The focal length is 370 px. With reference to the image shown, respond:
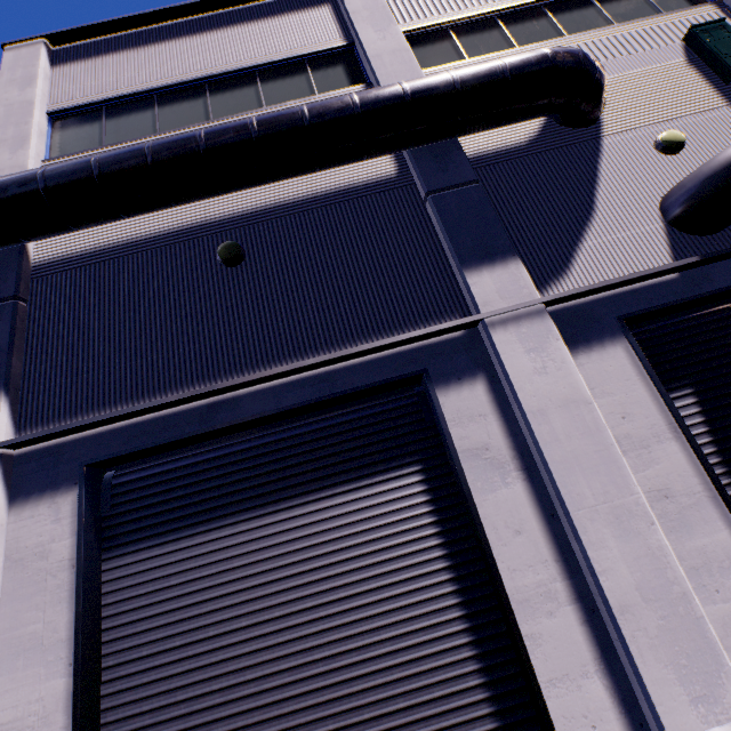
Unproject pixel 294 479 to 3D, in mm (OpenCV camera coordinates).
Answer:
(-1012, 1611, 5180)

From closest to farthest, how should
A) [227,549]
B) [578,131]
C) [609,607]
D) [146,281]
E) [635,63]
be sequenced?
1. [609,607]
2. [227,549]
3. [146,281]
4. [578,131]
5. [635,63]

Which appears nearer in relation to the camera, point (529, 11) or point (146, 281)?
point (146, 281)

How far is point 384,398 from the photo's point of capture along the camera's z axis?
222 inches

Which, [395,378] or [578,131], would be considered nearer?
[395,378]

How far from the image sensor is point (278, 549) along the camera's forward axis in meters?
4.86

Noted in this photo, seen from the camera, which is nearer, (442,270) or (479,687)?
(479,687)

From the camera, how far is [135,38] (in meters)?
8.86

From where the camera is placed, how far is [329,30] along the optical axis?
8.52m

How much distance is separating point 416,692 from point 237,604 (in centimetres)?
239

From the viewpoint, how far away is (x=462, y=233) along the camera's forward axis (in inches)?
234

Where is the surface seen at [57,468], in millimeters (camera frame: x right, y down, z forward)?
(-4323, 1452, 5133)

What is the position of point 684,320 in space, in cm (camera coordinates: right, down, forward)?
(502, -71, 575)

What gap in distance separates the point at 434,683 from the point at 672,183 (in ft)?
27.8

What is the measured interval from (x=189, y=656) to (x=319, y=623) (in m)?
1.64

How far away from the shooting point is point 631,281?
18.1 feet

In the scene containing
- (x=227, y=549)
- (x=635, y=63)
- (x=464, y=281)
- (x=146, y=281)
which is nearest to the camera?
(x=227, y=549)

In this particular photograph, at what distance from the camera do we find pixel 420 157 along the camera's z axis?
6609mm

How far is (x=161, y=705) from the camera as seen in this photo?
4.33 metres

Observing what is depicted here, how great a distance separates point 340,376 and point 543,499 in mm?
3128

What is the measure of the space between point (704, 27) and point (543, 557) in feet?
35.5

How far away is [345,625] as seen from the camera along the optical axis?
4.51m

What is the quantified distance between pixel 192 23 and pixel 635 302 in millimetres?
11669
